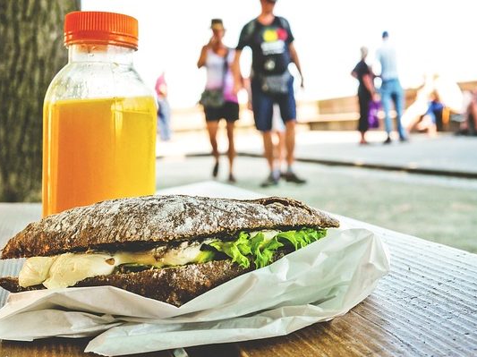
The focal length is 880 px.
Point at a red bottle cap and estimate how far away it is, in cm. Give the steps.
Location: (100, 29)
Endpoints: (64, 26), (137, 31)
Span in pixels = sqrt((137 - 64)^2 + (31 - 26)^2) = 73 px
True span: about 4.7 cm
Distance = focal length * true span / span in pixels = 880 * 4.7 / 73 = 56.7 cm
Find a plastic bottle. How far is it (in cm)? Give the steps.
Location: (97, 117)
Endpoints: (90, 203), (105, 13)
Span in pixels = sqrt((105 - 90)^2 + (203 - 13)^2) = 191 px
True span: about 13.2 cm
Distance = focal length * true span / span in pixels = 880 * 13.2 / 191 = 60.8 cm
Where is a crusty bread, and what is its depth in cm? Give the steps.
Location: (157, 222)
Endpoints: (9, 241), (334, 219)
Span in pixels = sqrt((334 - 9)^2 + (241 - 219)^2) = 326 px
True span: about 18.2 cm
Distance = focal length * true span / span in pixels = 880 * 18.2 / 326 = 49.1 cm
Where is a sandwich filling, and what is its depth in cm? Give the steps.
Location: (164, 257)
Endpoints: (19, 276), (325, 233)
Span in pixels = sqrt((325 - 19)^2 + (276 - 233)^2) = 309 px
True span: about 17.4 cm
Distance = focal length * true span / span in pixels = 880 * 17.4 / 309 = 49.6 cm
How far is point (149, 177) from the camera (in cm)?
63.1
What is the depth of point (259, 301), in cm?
49.0
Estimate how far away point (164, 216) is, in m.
0.485
